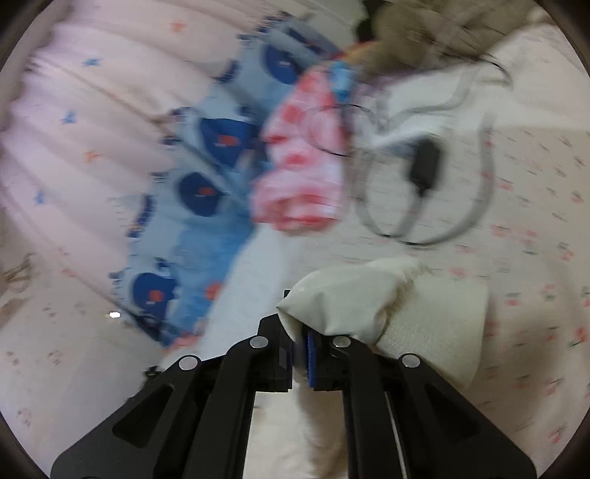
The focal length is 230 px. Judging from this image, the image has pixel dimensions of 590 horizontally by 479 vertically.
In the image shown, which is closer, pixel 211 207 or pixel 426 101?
pixel 426 101

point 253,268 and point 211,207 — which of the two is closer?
point 253,268

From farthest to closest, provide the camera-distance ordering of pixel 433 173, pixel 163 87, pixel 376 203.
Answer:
pixel 163 87, pixel 376 203, pixel 433 173

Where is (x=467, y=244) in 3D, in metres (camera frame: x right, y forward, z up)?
(0.173, 0.180, -0.005)

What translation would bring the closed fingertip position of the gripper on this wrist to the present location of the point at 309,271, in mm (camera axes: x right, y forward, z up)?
(27, 321, -26)

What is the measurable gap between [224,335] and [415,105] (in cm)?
78.0

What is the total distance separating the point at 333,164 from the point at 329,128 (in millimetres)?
93

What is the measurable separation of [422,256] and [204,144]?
2.366 ft

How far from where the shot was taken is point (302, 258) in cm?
49.3

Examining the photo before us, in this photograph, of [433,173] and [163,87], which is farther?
[163,87]

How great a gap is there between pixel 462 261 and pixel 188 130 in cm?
81.2

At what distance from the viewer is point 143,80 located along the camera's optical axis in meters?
0.576

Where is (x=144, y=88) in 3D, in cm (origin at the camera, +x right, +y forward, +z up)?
(-58.5, 58.5, 59.0)

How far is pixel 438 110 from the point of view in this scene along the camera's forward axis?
0.851ft

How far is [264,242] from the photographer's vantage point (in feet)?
2.239

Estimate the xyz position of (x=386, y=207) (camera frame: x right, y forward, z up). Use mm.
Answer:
(143, 334, 50)

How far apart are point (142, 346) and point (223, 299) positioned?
35.05 inches

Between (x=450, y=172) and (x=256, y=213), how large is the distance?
475 millimetres

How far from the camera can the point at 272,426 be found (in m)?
0.287

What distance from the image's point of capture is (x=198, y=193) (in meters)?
0.844

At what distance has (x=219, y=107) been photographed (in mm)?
688

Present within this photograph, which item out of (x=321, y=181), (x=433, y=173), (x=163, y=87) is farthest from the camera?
(x=163, y=87)

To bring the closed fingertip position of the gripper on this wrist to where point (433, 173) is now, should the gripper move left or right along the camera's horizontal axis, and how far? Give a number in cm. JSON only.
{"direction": "right", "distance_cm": 18.6}

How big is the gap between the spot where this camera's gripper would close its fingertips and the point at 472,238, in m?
0.187

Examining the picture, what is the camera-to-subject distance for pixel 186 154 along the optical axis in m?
0.684

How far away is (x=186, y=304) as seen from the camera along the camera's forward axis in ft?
2.984

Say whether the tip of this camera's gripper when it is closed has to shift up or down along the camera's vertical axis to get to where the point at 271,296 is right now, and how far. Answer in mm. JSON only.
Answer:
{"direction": "down", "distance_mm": 100}
